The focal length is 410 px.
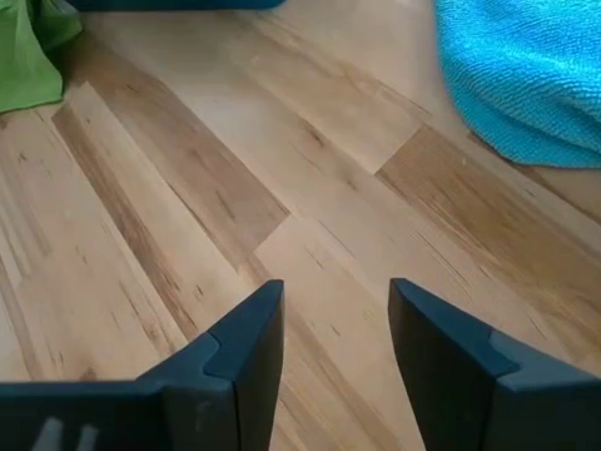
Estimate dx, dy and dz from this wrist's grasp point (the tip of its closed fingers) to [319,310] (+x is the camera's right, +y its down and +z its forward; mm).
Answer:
(-1, 22, 90)

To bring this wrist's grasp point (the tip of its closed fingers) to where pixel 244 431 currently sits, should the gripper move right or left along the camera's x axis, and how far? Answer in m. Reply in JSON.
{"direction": "left", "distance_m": 0.019}

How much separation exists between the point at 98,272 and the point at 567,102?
0.874 feet

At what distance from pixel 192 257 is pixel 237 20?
0.176m

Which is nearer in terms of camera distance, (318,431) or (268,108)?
(318,431)

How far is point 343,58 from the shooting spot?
0.246 meters

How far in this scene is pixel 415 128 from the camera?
0.213m

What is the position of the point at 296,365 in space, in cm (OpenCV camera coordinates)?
(-0.2, 6.7, 19.4)

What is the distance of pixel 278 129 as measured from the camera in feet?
0.804

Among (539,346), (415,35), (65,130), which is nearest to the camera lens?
(539,346)

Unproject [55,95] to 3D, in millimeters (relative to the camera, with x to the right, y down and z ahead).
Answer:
(-207, -109, 341)

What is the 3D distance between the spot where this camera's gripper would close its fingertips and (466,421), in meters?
0.047

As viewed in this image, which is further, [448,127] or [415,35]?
[415,35]

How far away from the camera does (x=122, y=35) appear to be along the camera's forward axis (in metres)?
0.339

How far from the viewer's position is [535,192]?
18.1 cm

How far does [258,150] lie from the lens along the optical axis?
245 mm

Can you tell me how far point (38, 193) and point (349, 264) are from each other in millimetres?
253

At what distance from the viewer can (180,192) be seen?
25.7cm

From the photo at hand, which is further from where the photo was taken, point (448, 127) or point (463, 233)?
point (448, 127)

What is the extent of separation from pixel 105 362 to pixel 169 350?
0.146 feet

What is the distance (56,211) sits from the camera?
294mm

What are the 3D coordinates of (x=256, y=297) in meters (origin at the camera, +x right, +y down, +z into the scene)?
(-0.010, 0.016, 0.092)

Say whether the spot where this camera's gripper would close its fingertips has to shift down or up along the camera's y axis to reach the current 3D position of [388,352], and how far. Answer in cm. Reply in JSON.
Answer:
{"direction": "down", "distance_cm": 3.8}

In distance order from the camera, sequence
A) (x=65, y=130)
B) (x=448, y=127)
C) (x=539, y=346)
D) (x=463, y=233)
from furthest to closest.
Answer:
(x=65, y=130) → (x=448, y=127) → (x=463, y=233) → (x=539, y=346)

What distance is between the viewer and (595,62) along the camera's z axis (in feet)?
0.513

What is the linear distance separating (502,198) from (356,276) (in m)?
0.076
